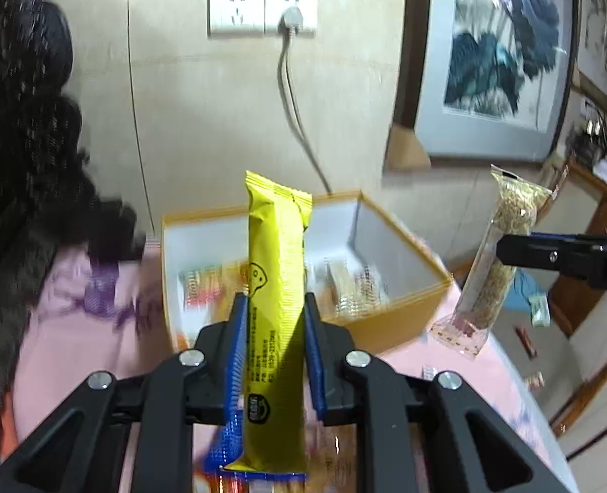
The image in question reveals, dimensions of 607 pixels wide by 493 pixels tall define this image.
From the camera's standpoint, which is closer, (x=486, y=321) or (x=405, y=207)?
(x=486, y=321)

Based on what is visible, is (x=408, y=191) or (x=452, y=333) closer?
(x=452, y=333)

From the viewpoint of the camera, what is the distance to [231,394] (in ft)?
0.233

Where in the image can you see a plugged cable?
[290, 20]

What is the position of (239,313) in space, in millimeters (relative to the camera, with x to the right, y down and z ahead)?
(-23, 24, 106)

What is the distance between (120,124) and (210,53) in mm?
190

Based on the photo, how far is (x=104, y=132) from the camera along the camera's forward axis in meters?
0.405

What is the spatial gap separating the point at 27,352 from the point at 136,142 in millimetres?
387

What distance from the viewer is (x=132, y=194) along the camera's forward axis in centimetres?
49.1

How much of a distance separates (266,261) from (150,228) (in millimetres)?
512

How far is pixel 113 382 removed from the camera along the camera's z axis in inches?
2.47

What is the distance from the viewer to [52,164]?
1.092ft

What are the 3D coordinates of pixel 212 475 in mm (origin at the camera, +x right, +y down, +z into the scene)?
(-77, 220, 220)

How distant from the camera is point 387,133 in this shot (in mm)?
567

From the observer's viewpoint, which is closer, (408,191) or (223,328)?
(223,328)

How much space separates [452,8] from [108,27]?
1.989ft

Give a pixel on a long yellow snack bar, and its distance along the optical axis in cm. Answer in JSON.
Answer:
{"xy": [276, 304], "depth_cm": 11.3}

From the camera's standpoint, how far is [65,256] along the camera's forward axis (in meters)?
0.442

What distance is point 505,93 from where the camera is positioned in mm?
548
